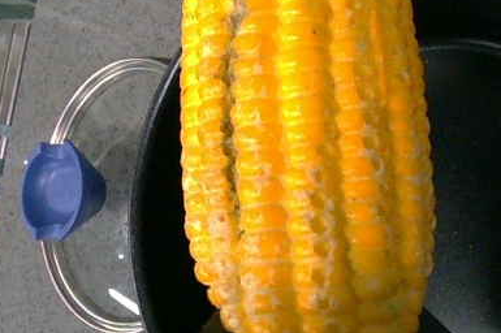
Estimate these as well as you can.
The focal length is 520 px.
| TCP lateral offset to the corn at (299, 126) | left 0.2 cm |
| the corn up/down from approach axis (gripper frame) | up 3.8 cm |
